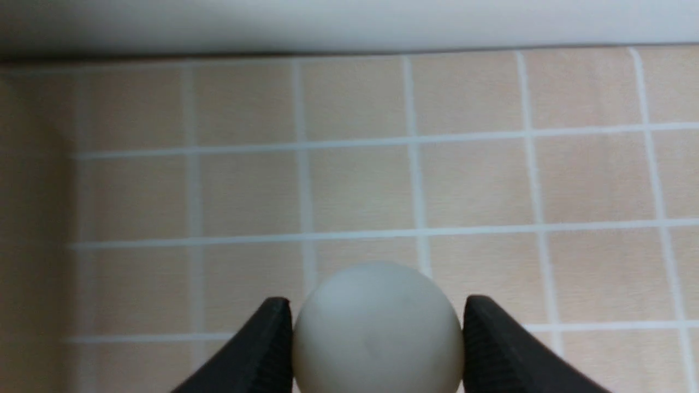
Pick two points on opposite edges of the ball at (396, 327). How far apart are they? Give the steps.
True span: about 3.7 cm
Edges: (294, 327), (460, 327)
Span in pixels = 460 - 294 = 166 px
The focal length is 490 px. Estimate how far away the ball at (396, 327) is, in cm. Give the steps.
Distance from the camera = focal length * true span / span in pixels = 490 * 3.7 / 166 = 10.9 cm
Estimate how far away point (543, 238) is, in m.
0.20
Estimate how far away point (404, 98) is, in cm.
20.9
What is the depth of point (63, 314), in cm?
20.0
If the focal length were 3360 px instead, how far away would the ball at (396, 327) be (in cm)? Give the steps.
Distance from the camera = focal length * true span / span in pixels = 3360 * 3.7 / 166 = 74.9 cm
